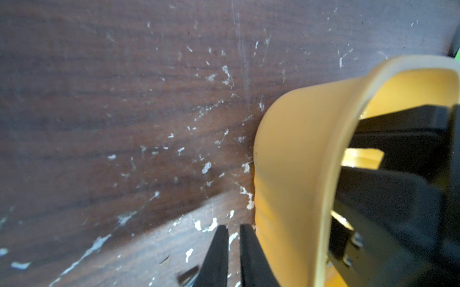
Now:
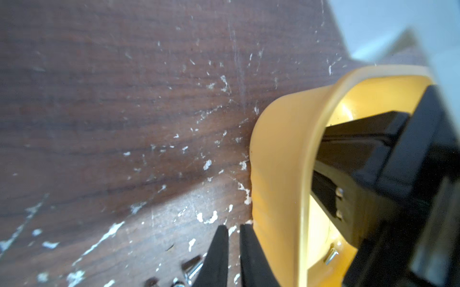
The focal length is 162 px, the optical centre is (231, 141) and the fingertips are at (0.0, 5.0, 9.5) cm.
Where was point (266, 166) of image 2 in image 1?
[275, 172]
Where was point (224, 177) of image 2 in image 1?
[225, 181]
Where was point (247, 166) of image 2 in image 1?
[250, 168]
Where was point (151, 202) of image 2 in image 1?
[141, 211]
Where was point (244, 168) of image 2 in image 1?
[247, 171]
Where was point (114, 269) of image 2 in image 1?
out of view
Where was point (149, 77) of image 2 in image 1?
[137, 65]
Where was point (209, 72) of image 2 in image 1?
[209, 61]
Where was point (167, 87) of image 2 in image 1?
[160, 78]
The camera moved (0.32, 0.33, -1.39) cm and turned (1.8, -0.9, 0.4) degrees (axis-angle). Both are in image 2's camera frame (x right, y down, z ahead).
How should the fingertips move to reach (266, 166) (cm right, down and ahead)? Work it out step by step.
Same point in image 1: (275, 172)
Lens distortion: small
Corrected for the turn = (275, 172) rotated by (-1.8, 0.9, -0.4) degrees = (278, 177)
Parallax in x = 278 - 266 = 12 px
Pixels from centre = 278 - 231 = 47 px
Depth = (focal length · move right - pixels from centre · move ahead) / parallax = (162 · 0.32 - 47 · (-1.39)) / 12 = (51.84 - (-65.33)) / 12 = 117.17 / 12 = 9.8 cm
Right of the camera = (x - centre x) · depth / focal length = (266 - 231) · 9.8 / 162 = 2.1 cm
Down from the camera = (y - centre y) · depth / focal length = (166 - 141) · 9.8 / 162 = 1.5 cm
From the fingertips = (right, down, depth) - fingertips = (2.1, 1.5, 9.8) - (0.0, 5.0, 9.5) = (2.1, -3.5, 0.3) cm
Between the fingers? no
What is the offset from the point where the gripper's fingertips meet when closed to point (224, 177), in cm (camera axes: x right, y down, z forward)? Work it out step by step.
Same point in image 1: (225, 181)
Lens distortion: small
Corrected for the turn = (225, 181) rotated by (-1.8, 0.9, -0.4) degrees = (228, 186)
Parallax in y = 186 - 177 = 9 px, too small to triangulate
Estimated depth ≈ 12.7 cm
Right of the camera ≈ -0.6 cm
Down from the camera ≈ 2.6 cm
From the fingertips = (right, down, depth) - fingertips = (-0.6, 2.6, 12.7) - (0.0, 5.0, 9.5) = (-0.6, -2.4, 3.2) cm
Between the fingers? no
